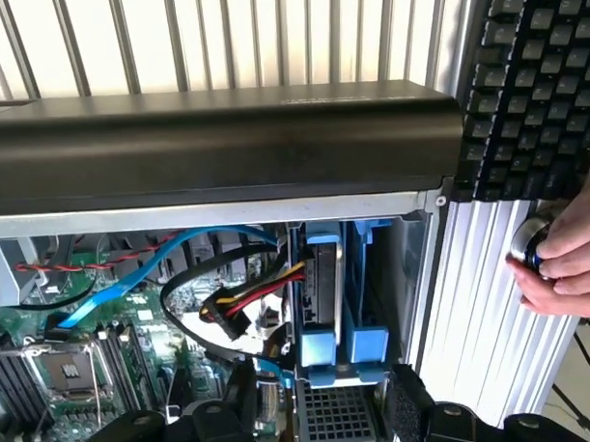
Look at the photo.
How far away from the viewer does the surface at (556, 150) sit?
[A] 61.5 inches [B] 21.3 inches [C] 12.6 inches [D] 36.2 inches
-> C
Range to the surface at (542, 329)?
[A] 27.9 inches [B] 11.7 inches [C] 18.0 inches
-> C
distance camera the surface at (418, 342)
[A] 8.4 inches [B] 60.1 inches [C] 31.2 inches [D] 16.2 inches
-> A
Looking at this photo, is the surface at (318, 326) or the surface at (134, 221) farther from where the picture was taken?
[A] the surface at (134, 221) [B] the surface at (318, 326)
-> B
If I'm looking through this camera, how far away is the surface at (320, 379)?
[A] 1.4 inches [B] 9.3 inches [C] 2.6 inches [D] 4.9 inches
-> B
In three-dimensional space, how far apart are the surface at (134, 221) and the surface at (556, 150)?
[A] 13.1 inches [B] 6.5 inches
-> A
